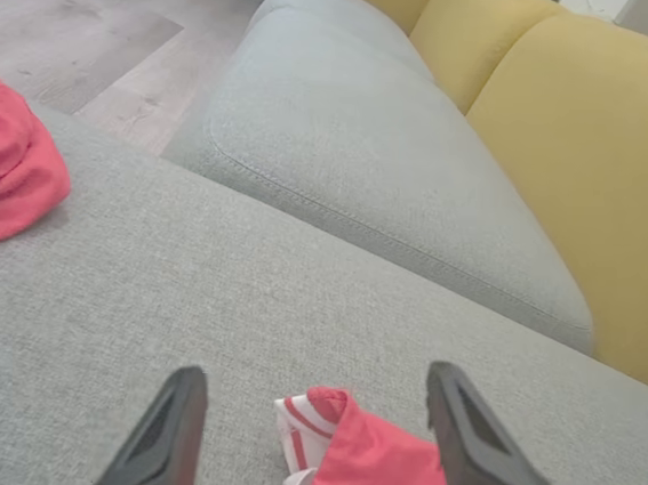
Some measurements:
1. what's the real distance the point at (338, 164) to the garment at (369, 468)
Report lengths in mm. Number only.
484
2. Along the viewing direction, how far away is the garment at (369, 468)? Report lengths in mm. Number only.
183
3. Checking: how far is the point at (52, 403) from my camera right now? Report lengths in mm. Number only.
187
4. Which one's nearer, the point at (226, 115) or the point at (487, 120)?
point at (226, 115)
